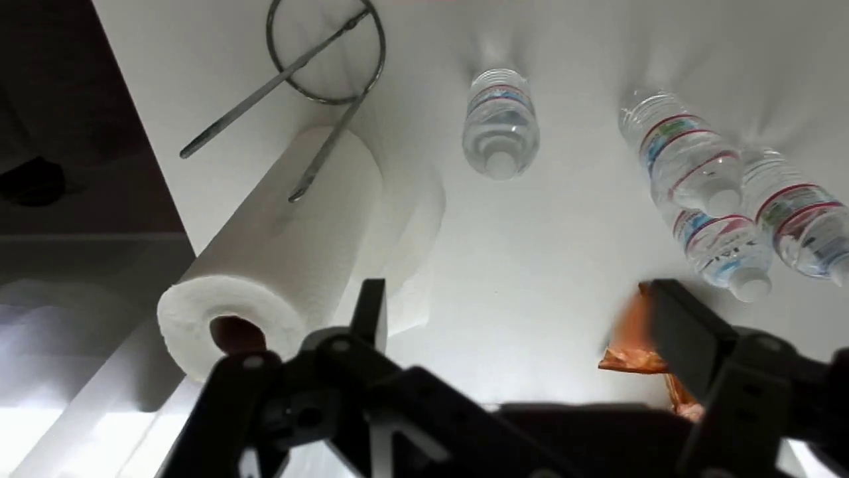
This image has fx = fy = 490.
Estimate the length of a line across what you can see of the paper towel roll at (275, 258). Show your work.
Actual size ≈ 11.3 cm
Edges: (229, 219), (335, 309)
Apparent size = √((335 - 229)² + (309 - 219)²) = 139 px
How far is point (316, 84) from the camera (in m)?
0.538
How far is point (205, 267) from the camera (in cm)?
33.9
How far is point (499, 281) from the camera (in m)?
0.673
